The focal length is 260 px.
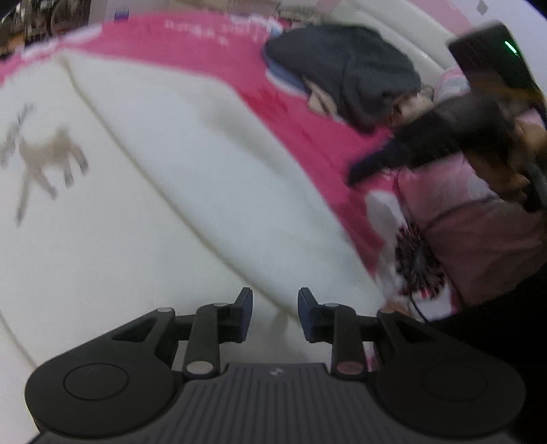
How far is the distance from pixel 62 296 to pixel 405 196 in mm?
435

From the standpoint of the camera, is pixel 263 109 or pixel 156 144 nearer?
pixel 156 144

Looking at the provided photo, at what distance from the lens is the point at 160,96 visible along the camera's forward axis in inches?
9.82

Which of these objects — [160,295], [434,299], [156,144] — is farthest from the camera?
[434,299]

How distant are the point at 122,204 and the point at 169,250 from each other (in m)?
0.057

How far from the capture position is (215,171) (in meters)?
0.228

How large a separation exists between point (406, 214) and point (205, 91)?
0.342 metres

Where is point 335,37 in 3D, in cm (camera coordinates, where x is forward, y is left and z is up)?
(45.7, -14.0, 45.5)

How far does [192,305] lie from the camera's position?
169mm

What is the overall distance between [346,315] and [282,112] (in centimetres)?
35.8

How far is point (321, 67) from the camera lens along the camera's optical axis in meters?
0.415

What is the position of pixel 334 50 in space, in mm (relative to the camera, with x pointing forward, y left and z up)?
(439, -127, 391)

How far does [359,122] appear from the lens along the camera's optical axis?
1.383ft

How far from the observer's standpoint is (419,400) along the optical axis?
0.044 metres

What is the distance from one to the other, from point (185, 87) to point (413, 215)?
0.372m

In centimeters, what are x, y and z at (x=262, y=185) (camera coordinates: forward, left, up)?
(24.0, 1.2, 4.4)

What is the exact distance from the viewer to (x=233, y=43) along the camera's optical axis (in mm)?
470

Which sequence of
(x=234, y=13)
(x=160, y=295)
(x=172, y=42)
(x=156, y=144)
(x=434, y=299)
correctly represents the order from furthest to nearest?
1. (x=234, y=13)
2. (x=172, y=42)
3. (x=434, y=299)
4. (x=156, y=144)
5. (x=160, y=295)

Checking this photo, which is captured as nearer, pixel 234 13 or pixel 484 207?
pixel 484 207

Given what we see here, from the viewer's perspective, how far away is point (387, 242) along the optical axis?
317 mm

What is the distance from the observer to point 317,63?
0.416 m

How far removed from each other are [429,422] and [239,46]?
0.650m
